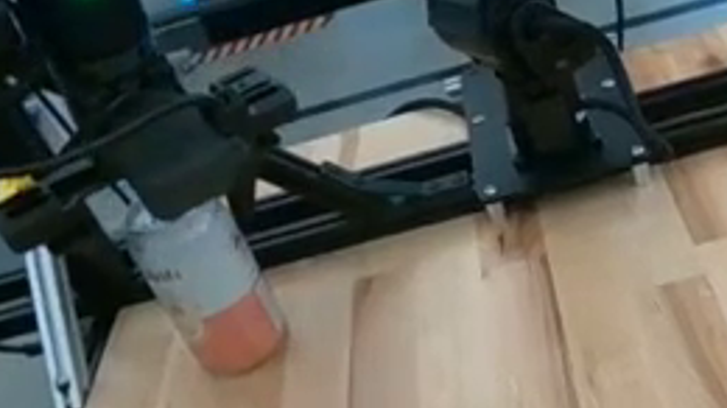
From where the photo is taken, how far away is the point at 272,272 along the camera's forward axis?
2.275 ft

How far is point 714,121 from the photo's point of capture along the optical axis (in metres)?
0.64

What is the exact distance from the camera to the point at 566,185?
0.64 meters

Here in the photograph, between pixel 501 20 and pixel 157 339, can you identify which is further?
pixel 157 339

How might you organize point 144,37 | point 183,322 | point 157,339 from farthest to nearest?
point 157,339 → point 183,322 → point 144,37

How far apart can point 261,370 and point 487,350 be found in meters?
0.15

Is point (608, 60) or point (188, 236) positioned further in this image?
point (608, 60)

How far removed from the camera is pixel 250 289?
1.918 ft

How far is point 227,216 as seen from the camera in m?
0.57

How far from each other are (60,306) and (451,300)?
0.28 metres

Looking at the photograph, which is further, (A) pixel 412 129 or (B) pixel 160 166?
(A) pixel 412 129

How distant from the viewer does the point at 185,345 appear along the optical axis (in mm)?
654

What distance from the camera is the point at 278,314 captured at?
616 mm

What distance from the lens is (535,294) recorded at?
571 millimetres

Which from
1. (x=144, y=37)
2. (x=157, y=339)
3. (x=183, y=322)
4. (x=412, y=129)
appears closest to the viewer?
(x=144, y=37)

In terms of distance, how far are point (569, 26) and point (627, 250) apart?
0.498 ft

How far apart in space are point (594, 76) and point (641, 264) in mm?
178

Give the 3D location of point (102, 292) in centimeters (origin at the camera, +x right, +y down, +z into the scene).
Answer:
(-19.4, 6.8, 70.5)

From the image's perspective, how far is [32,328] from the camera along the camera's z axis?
74.1 centimetres

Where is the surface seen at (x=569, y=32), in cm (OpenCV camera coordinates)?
(13.6, -11.2, 60.3)

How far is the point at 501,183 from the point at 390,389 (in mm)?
183

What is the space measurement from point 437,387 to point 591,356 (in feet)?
0.30

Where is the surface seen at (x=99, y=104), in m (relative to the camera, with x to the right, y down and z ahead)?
(-0.138, -0.051, 0.509)
